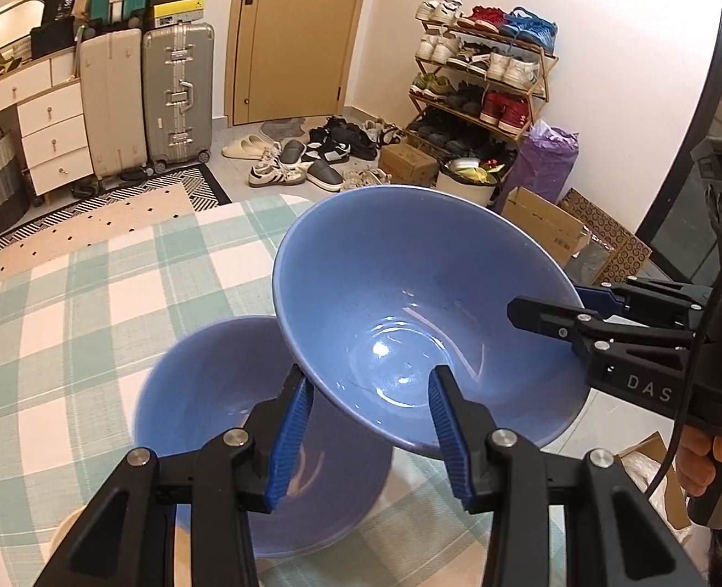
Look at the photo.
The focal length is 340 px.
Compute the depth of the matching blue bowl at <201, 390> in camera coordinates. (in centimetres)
29.5 centimetres
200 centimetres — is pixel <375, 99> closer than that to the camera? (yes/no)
No
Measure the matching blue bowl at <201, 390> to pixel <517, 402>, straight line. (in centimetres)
27.8 centimetres
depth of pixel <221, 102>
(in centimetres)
228.0 centimetres
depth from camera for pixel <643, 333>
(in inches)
4.3 inches
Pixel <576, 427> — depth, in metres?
1.077 metres
